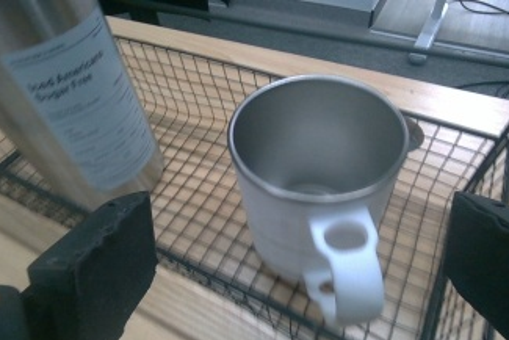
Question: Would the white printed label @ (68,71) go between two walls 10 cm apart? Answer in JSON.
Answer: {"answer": true}

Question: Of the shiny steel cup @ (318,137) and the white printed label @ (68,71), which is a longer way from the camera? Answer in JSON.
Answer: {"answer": "shiny steel cup"}

